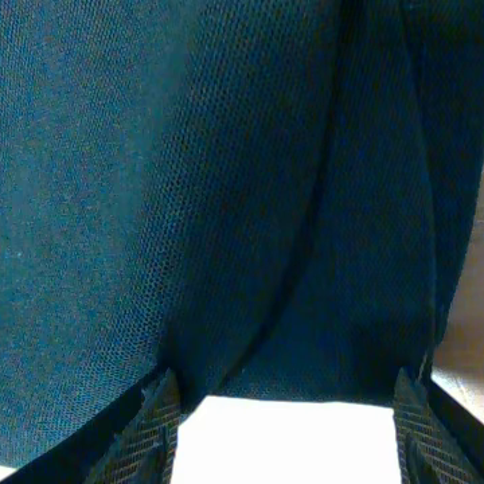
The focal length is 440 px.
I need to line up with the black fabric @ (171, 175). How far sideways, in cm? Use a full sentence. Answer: The left-right offset of the black fabric @ (171, 175) with respect to the end effector is 2.4 cm left.
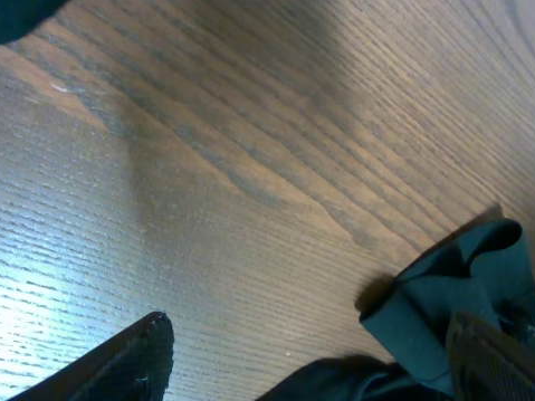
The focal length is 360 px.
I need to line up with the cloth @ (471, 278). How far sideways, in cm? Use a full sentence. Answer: The left-right offset of the cloth @ (471, 278) with respect to the end effector is 13.5 cm right.
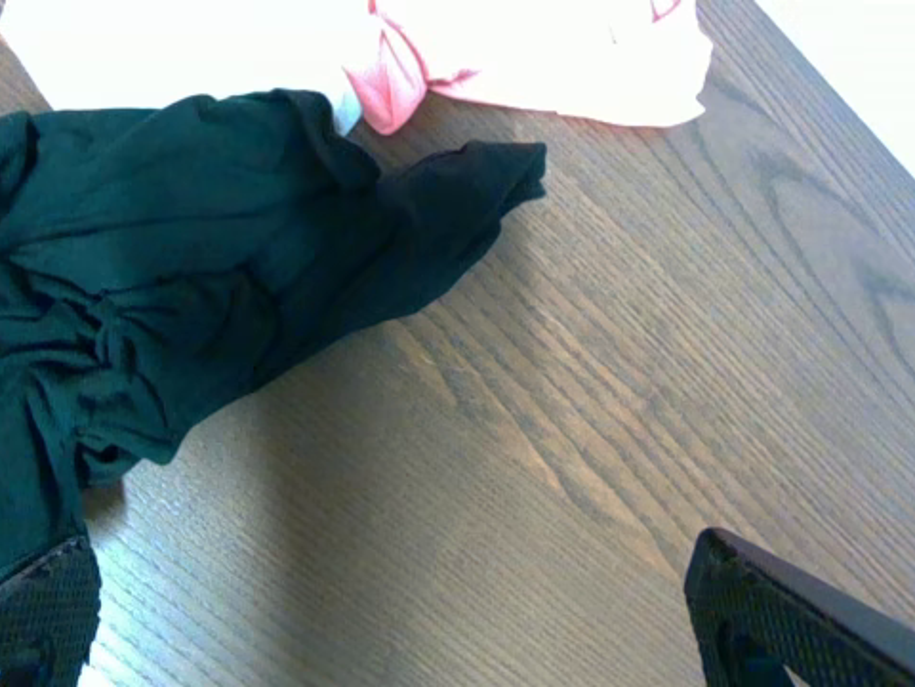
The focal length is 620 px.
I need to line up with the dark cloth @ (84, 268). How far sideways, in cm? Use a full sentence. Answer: The left-right offset of the dark cloth @ (84, 268) with respect to the end effector is 9.4 cm left.
